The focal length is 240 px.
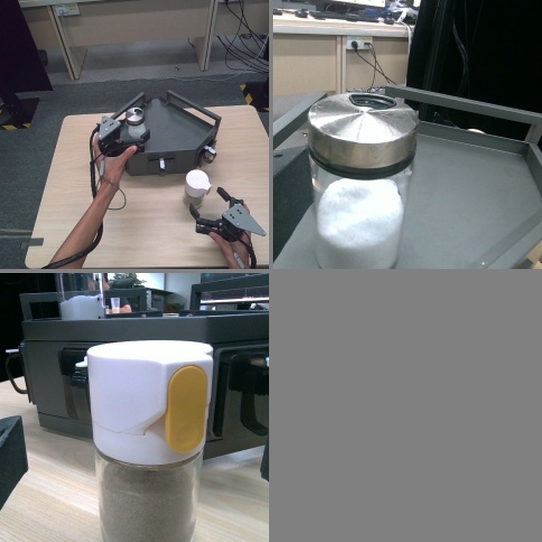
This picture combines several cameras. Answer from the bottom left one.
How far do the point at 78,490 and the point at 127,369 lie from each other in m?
0.161

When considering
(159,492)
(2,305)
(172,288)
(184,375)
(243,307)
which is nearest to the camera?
(184,375)

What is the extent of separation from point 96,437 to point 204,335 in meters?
0.126

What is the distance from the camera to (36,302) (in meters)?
0.371

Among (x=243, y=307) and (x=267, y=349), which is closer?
(x=267, y=349)

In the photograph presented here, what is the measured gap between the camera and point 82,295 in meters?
0.287

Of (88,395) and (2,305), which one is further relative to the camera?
(2,305)

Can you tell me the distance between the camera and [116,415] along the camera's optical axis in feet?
0.346

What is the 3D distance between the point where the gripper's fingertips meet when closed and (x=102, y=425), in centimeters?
1.7

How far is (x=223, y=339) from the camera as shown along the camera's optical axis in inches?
7.95

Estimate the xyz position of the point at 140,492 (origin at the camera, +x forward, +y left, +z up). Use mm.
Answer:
(121, -3, -42)

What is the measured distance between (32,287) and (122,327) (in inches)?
57.79

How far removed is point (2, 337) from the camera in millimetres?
1363

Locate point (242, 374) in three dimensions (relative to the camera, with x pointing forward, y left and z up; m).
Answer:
(0.206, -0.089, 0.027)

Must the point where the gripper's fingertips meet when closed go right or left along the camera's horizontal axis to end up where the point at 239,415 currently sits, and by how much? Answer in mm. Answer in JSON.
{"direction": "right", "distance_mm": 92}

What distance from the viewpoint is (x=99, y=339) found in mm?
235

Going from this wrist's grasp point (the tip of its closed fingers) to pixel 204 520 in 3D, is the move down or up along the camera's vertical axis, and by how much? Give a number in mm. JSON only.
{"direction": "down", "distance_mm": 80}

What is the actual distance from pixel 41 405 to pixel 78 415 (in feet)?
0.304

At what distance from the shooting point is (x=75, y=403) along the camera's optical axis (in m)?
0.233

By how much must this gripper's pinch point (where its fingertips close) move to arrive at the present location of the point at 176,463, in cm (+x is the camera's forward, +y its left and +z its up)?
(0.2, -1.8, -2.0)

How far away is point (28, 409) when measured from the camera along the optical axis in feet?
1.340

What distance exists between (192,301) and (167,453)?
1.157 ft

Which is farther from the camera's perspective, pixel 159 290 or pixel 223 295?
pixel 159 290

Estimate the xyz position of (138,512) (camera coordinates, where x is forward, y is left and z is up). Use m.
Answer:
(0.126, -0.002, -0.054)

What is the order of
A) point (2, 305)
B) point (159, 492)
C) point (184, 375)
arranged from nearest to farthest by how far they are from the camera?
point (184, 375) → point (159, 492) → point (2, 305)

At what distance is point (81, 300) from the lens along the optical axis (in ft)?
0.943

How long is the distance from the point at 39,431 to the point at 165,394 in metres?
0.282
